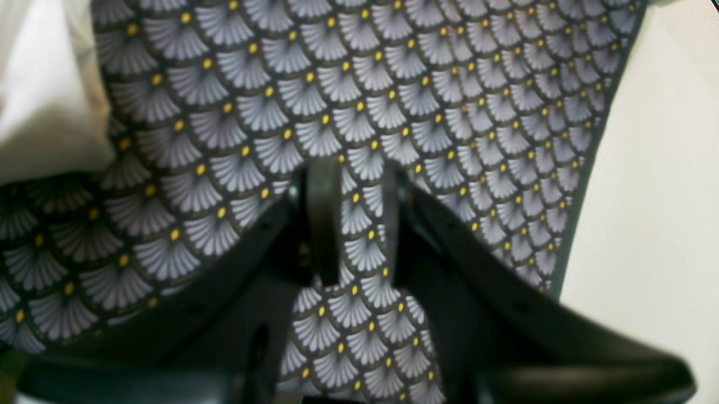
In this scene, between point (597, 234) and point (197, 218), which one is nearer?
point (197, 218)

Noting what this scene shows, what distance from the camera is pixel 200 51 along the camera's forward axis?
17.8 cm

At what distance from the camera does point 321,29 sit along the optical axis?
0.201 metres

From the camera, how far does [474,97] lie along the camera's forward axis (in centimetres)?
24.6

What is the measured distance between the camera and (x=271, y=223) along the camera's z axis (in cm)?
8.6

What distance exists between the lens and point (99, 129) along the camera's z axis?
14.9 cm

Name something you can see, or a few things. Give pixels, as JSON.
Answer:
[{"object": "T-shirt", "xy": [44, 83]}]

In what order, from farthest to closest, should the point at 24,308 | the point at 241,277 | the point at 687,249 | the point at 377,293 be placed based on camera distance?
the point at 687,249 → the point at 377,293 → the point at 24,308 → the point at 241,277

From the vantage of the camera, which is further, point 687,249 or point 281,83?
point 687,249

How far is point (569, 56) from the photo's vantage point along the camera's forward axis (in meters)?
0.280

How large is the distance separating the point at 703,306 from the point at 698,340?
0.041 metres

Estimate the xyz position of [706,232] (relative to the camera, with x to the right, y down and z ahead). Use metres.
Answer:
(0.428, 0.037, 0.373)

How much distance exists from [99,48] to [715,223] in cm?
63.9

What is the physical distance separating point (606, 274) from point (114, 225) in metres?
0.405

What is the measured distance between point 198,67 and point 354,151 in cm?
10.6

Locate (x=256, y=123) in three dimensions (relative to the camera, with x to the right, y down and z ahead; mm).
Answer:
(-63, -48, 189)

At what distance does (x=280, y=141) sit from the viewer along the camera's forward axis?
0.194 metres

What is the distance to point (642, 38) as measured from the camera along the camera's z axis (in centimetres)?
32.1
